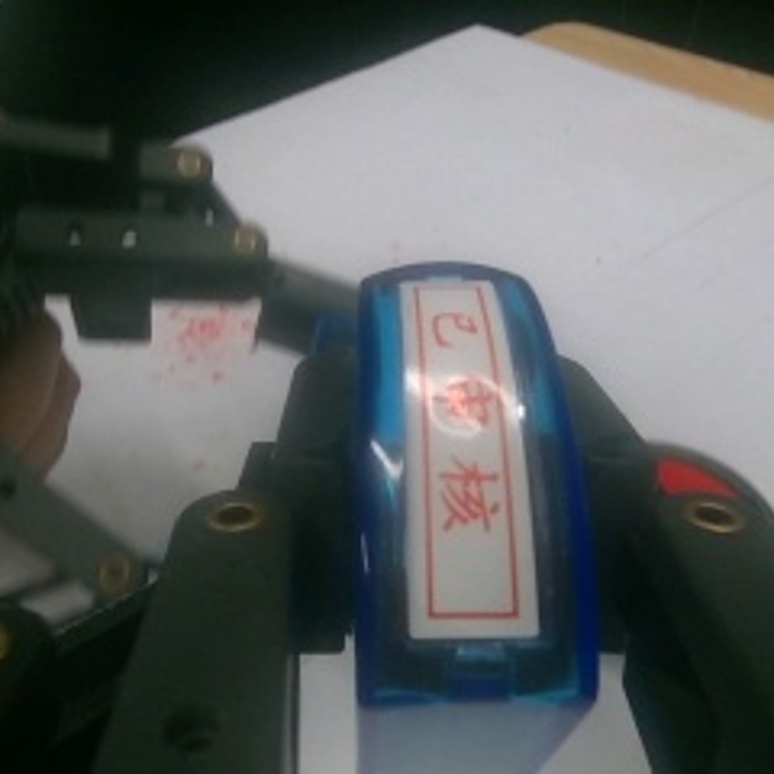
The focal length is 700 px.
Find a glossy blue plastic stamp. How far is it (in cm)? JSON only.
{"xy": [478, 636], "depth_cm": 7.2}
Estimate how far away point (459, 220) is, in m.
0.347
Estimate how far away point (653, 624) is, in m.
0.068
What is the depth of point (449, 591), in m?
0.074
